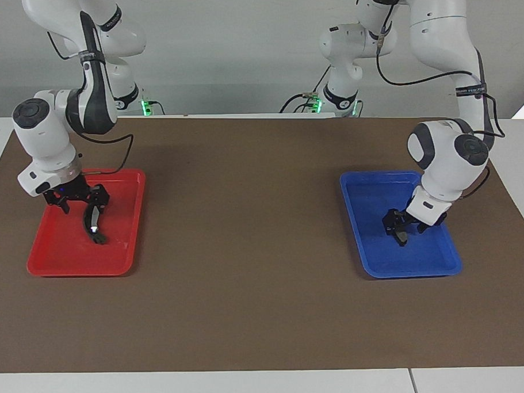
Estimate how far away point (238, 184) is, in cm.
107.6
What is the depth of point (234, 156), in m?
1.14
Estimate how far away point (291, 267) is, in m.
0.93
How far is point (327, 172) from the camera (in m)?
1.11
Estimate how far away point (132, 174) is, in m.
1.07
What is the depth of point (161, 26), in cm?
162.1
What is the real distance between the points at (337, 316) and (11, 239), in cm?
87.7
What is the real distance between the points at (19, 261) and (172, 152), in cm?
52.3
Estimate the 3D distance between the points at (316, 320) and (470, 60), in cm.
67.5
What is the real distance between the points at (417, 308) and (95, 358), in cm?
76.9
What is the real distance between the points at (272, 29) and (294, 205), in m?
1.00
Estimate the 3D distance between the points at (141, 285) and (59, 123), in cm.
43.3
